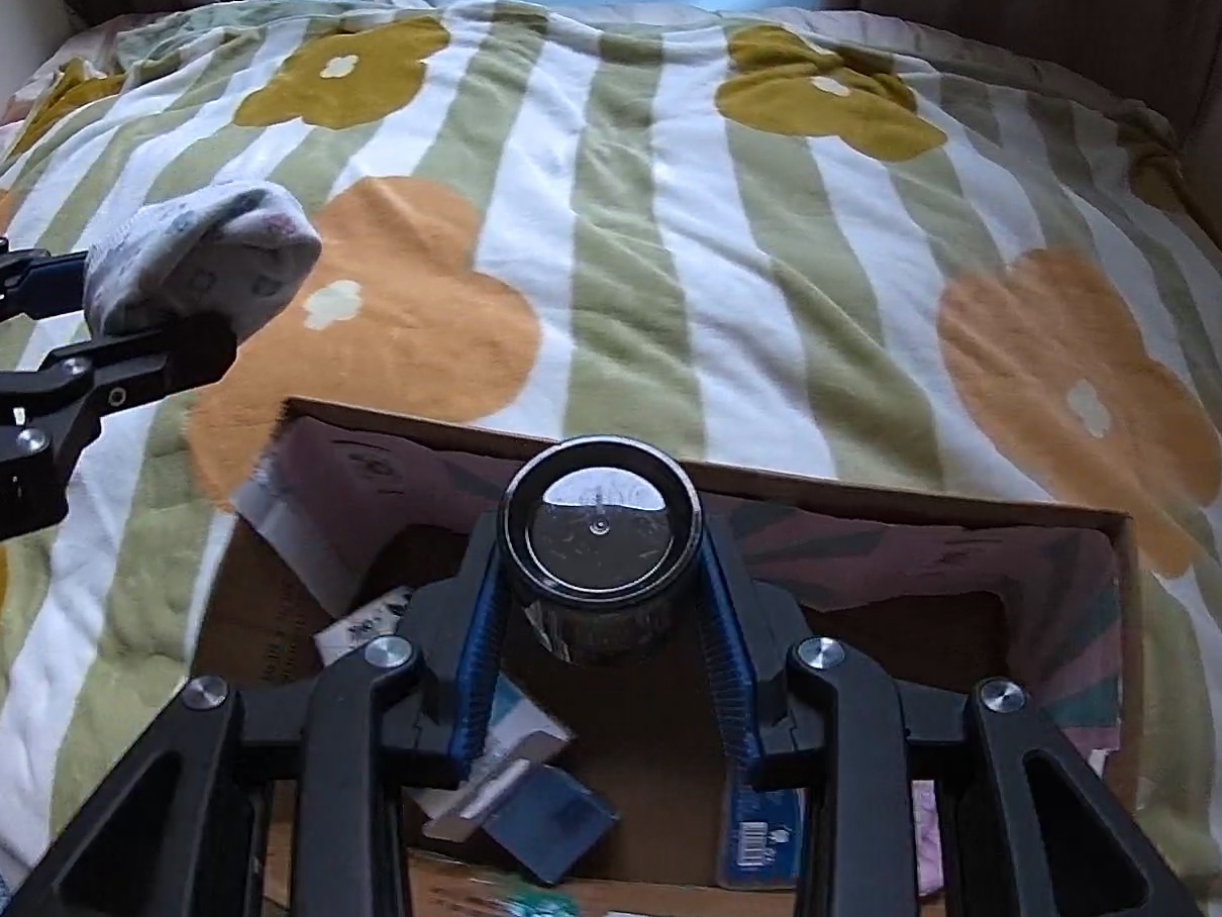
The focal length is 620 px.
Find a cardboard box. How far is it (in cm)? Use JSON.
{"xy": [656, 863], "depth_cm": 19.2}
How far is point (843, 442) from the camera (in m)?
0.32
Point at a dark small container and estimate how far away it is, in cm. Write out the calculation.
Pixel: (600, 521)
Edges: (503, 550), (698, 550)
Size in pixels = 698 - 503 = 195 px
Real size ~ 3.2 cm
Depth = focal length * real size / size in pixels = 620 * 3.2 / 195 = 10.2 cm
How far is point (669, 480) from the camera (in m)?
0.11
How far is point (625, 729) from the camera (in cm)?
22.7
